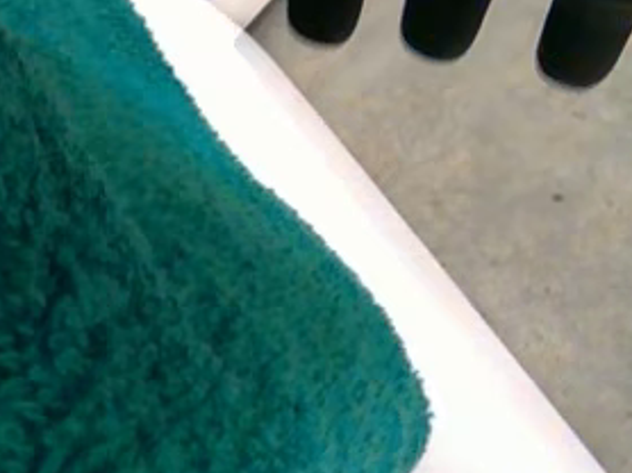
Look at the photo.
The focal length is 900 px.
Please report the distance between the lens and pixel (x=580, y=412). Approximately 66.6cm.
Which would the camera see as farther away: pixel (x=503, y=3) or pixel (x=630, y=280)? Pixel (x=503, y=3).
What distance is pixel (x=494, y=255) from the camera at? Approximately 73.5cm.
